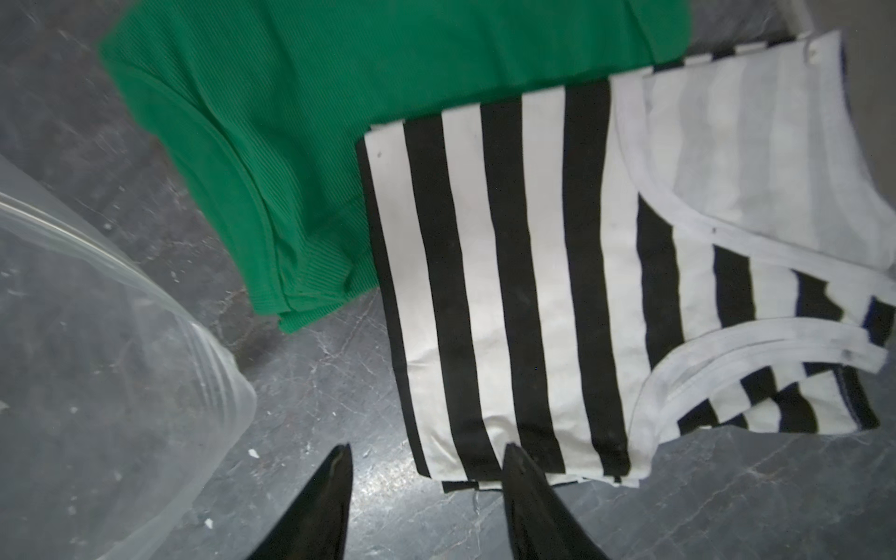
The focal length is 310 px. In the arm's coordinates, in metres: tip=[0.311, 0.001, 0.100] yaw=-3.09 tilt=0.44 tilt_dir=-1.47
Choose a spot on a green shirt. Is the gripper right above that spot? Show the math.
Green shirt: pixel (339, 97)
Spot straight below the gripper: (441, 372)
Error right in the picture ≈ -0.056 m
Error up in the picture ≈ 0.142 m
Picture right, in the arm's axes = (cos(yaw), sin(yaw)) = (cos(-3.09), sin(-3.09)) = (-0.999, -0.052)
Picture up, in the arm's axes = (-sin(yaw), cos(yaw)) = (0.052, -0.999)
Move = error right · picture right + error up · picture up = -0.056 · (-0.999, -0.052) + 0.142 · (0.052, -0.999) = (0.063, -0.139) m
Goal = tip + move = (0.311, 0.001) + (0.063, -0.139) = (0.374, -0.138) m
Length of the move = √(0.063² + (-0.139)²) = 0.153 m
Lined up (within 0.02 m)? 0.153 ≥ 0.02, so no
